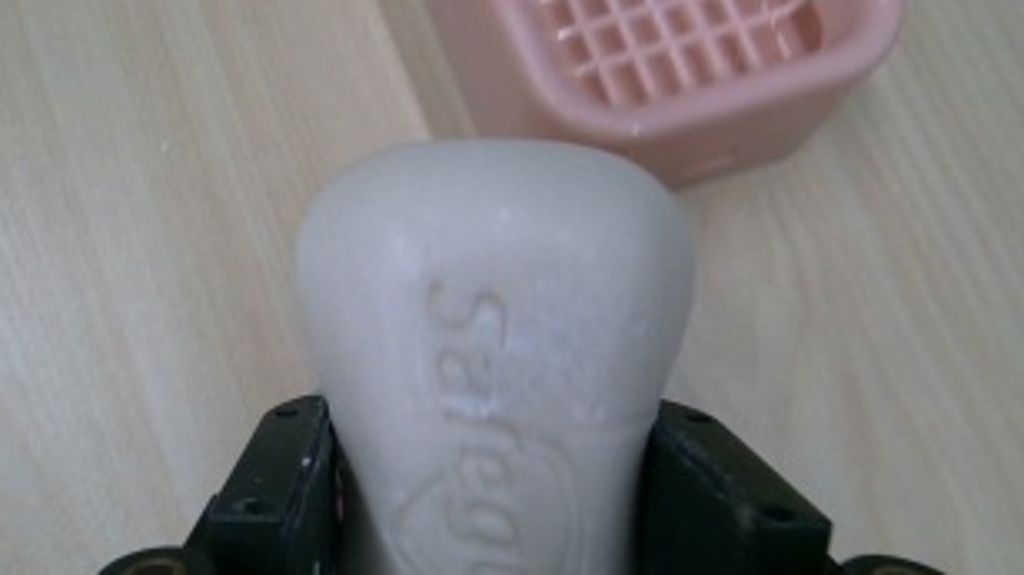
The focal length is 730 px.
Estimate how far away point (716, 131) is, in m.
0.15
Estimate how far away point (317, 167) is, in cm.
16.9
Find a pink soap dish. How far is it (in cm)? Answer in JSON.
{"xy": [693, 84], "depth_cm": 15.8}
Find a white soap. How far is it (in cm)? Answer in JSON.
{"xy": [497, 250], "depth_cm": 7.2}
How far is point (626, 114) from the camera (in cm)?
14.1
